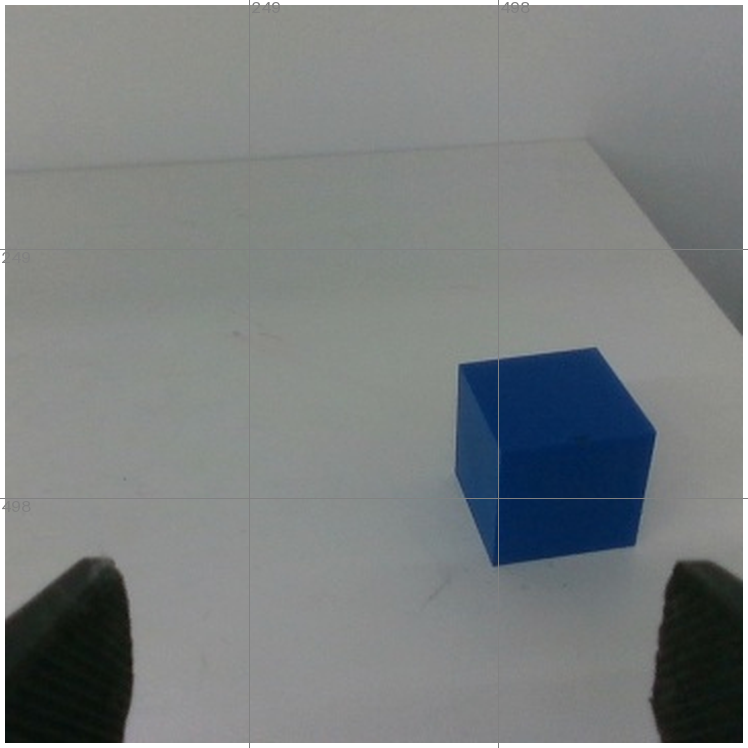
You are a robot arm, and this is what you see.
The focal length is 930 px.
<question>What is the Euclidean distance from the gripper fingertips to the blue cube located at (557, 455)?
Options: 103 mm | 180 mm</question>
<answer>180 mm</answer>
